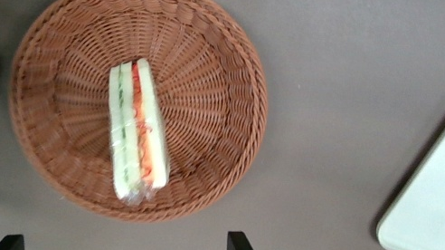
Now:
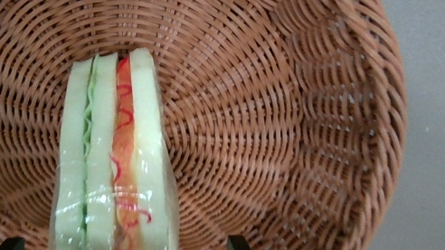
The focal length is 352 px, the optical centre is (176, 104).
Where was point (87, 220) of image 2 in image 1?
[125, 132]
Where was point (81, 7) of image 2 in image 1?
[112, 41]
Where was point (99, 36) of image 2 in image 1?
[122, 54]
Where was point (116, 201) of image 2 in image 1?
[136, 123]
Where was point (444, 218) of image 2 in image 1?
[319, 136]
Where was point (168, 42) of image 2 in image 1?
[155, 53]
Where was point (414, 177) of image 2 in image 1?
[298, 114]
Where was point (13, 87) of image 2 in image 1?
[81, 83]
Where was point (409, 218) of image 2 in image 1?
[300, 138]
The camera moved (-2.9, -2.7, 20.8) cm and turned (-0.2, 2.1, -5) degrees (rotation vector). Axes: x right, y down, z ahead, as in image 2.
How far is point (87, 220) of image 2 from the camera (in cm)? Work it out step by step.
Match in image 1: (125, 132)
Lens distortion: small
With the camera's turn undone = (125, 132) rotated by (0.2, -2.1, 5) degrees = (110, 126)
Parallax in y = 126 - 220 = -94 px
Pixels from centre = 126 - 104 = 22 px
Depth = (focal length × move down - pixels from centre × move ahead) / parallax = (352 × (-2.7) - 22 × 20.8) / (-94) = (-950.4 - 457.6) / (-94) = -1408 / (-94) = 15.0 cm
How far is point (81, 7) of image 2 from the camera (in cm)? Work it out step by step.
Match in image 1: (112, 41)
Lens distortion: small
With the camera's turn undone = (112, 41) rotated by (0.2, -2.1, 5) degrees = (104, 33)
Parallax in y = 33 - 7 = 26 px
Pixels from centre = 33 - 104 = -71 px
Depth = (focal length × move down - pixels from centre × move ahead) / parallax = (352 × (-2.7) - (-71) × 20.8) / 26 = (-950.4 - (-1476.8)) / 26 = 526.4 / 26 = 20.2 cm
